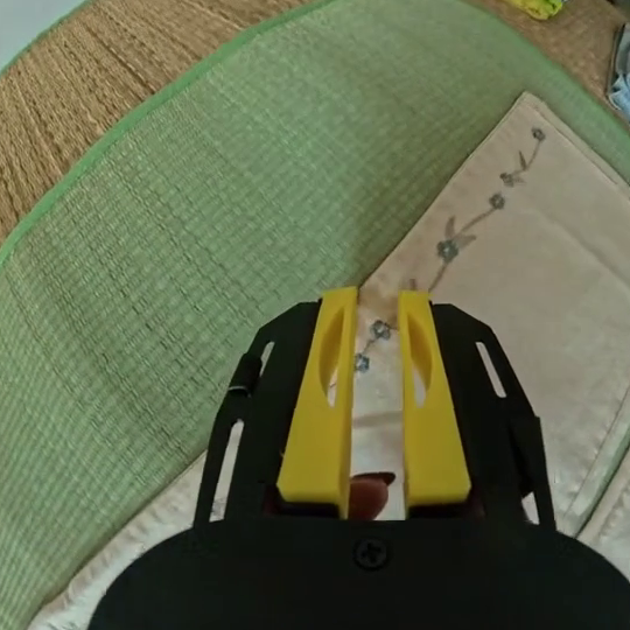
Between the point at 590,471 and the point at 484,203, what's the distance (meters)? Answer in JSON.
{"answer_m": 0.179}

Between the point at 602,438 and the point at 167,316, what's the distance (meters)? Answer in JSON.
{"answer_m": 0.257}

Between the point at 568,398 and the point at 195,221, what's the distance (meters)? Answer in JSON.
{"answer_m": 0.227}

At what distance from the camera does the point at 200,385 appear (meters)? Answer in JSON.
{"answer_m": 0.151}

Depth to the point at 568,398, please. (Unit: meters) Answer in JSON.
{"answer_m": 0.150}

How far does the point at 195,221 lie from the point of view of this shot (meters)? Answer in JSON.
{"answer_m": 0.159}

